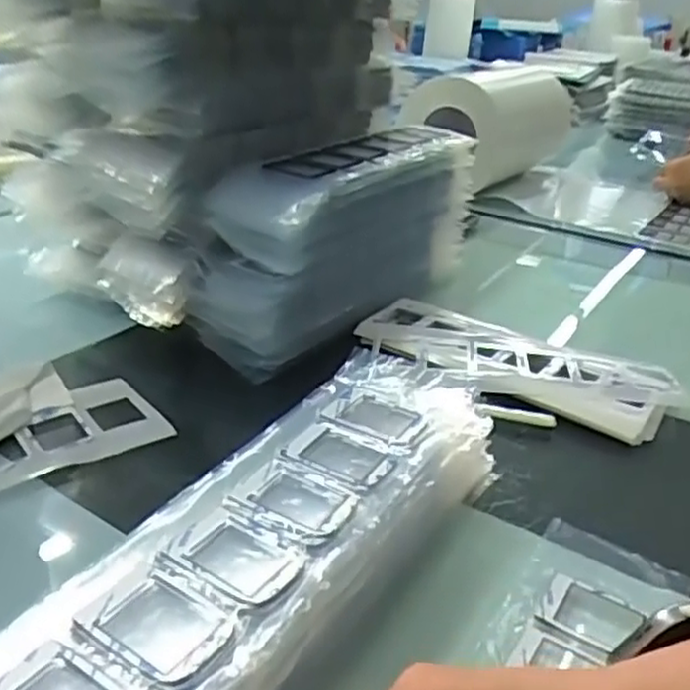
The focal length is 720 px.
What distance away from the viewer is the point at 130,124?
0.57m

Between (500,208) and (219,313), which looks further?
(500,208)

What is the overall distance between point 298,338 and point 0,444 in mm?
213

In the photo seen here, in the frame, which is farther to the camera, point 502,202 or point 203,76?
point 502,202

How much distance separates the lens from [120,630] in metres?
0.26

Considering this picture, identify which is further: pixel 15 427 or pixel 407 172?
pixel 407 172

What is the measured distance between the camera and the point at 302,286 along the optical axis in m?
0.53

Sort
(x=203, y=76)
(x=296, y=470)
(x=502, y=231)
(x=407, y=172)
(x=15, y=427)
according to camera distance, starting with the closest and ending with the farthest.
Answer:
(x=296, y=470) < (x=15, y=427) < (x=203, y=76) < (x=407, y=172) < (x=502, y=231)

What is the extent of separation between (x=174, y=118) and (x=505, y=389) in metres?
0.32

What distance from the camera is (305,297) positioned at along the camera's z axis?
532mm

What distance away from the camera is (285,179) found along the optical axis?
52.9cm

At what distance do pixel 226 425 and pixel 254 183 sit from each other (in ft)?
0.59

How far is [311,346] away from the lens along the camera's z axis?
554 mm

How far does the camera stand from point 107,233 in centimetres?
64.1

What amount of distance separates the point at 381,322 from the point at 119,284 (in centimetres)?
21.6

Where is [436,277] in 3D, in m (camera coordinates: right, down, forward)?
(0.088, -0.065, 0.700)

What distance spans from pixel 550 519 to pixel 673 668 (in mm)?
179

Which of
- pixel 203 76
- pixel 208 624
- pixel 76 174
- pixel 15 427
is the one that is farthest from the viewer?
pixel 76 174

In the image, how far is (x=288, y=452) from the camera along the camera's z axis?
352 millimetres

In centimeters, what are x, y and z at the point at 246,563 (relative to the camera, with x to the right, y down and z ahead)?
(-3.9, 8.6, 28.5)

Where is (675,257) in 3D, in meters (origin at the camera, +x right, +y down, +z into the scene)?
(0.385, -0.102, 0.844)

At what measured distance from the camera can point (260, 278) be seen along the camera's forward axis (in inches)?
20.94

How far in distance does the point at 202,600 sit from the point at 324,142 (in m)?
0.46
